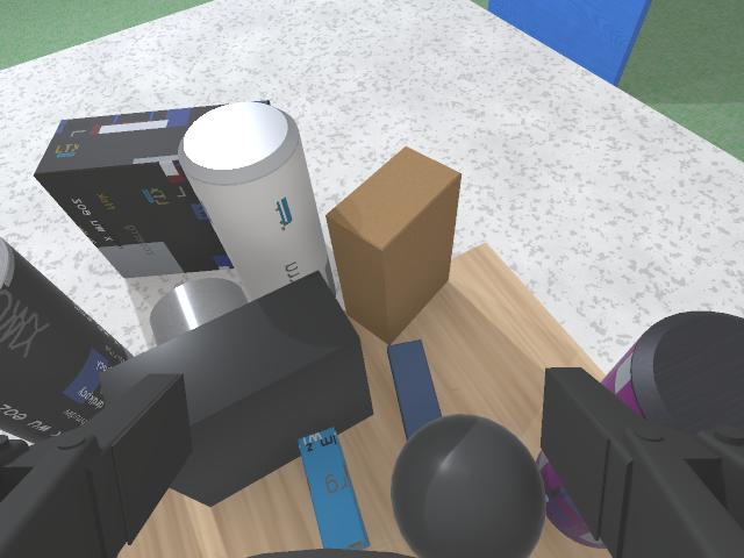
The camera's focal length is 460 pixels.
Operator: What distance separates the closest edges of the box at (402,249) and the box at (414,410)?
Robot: 0.2 inches
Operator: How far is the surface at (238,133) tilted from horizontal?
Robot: 0 deg
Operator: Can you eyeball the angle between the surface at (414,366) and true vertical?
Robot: 90 deg
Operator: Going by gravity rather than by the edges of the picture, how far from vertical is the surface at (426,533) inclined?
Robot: 38 deg
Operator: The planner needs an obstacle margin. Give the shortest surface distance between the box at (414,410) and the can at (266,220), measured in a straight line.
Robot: 1.8 inches
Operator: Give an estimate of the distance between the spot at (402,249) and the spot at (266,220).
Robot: 2.6 inches
